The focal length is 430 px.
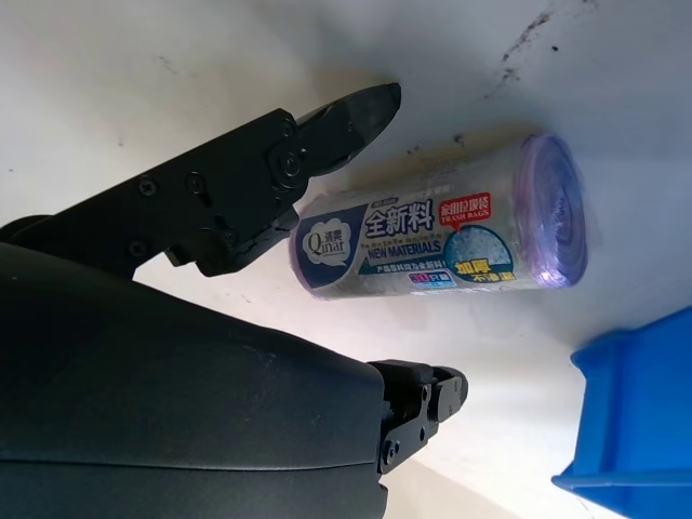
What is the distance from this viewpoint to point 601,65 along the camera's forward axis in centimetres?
12.8

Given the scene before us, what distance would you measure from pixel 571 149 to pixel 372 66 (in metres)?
0.077

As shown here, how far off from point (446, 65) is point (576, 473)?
0.179 m

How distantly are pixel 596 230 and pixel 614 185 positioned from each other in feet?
0.075

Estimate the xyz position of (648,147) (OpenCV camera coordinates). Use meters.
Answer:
(0.098, -0.038, 0.140)

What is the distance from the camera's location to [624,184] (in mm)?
153

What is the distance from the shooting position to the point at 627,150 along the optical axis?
0.471 ft

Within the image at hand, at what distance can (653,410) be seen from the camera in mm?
167

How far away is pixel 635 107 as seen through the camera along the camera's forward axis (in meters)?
0.132

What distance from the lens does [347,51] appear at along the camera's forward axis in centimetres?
15.3

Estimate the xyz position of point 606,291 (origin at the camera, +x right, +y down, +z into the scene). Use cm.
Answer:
(11.3, 1.4, 19.1)

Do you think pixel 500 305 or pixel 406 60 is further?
pixel 500 305

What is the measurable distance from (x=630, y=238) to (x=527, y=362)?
12.0 centimetres

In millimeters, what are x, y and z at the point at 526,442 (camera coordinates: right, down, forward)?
(145, 155, 359)

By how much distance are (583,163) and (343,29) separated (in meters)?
0.098

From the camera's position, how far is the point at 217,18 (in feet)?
0.537

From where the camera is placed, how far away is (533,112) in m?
0.145

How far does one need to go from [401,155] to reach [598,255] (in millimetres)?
93

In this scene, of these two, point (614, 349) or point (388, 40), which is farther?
point (614, 349)

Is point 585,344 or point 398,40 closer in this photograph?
point 398,40

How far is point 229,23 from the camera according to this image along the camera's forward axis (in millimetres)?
163
